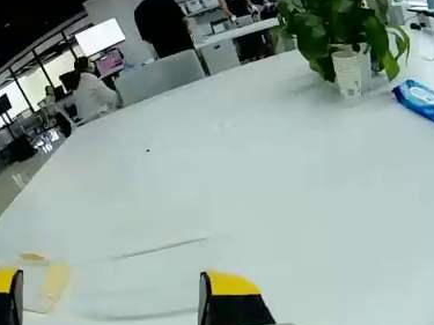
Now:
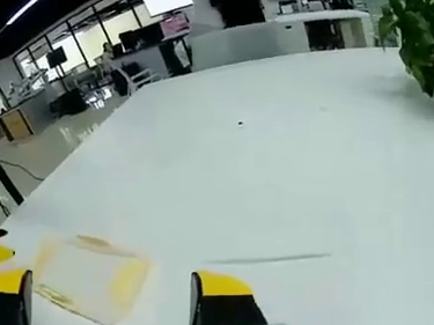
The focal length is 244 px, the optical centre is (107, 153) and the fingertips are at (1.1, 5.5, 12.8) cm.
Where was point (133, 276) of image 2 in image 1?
[60, 279]
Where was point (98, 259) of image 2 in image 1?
[35, 270]
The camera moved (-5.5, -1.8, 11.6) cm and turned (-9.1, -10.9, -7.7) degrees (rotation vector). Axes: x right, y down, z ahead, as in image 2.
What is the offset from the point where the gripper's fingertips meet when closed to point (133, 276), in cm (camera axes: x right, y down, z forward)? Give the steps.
Same point in image 1: (60, 279)
Lens distortion: noticeable, but triangulation still works here
Without the rotation = (60, 279) rotated by (9.1, 10.9, 7.7) degrees = (96, 227)
Parallax in y = 227 − 276 = -49 px
Pixels from centre = 227 − 153 = 74 px
Depth = (focal length × move down − pixels from centre × move ahead) / parallax = (244 × (-1.8) − 74 × 11.6) / (-49) = (-439.2 − 858.4) / (-49) = -1297.6 / (-49) = 26.5 cm
Right of the camera ≈ 3.1 cm
Down from the camera ≈ 14.8 cm
From the fingertips = (right, down, depth) − fingertips = (3.1, 14.8, 26.5) − (1.1, 5.5, 12.8) = (2.0, 9.3, 13.7) cm
Would closing now pinch that exact spot? no
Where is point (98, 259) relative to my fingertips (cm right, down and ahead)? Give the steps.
Same point in image 1: (35, 270)
Lens distortion: too large to triangulate
Depth by eye ≈ 32.3 cm
Right of the camera ≈ -1.2 cm
Down from the camera ≈ 15.1 cm
From the fingertips = (right, down, depth) − fingertips = (-1.2, 15.1, 32.3) − (1.1, 5.5, 12.8) = (-2.3, 9.6, 19.5) cm
Would closing now pinch that exact spot? no
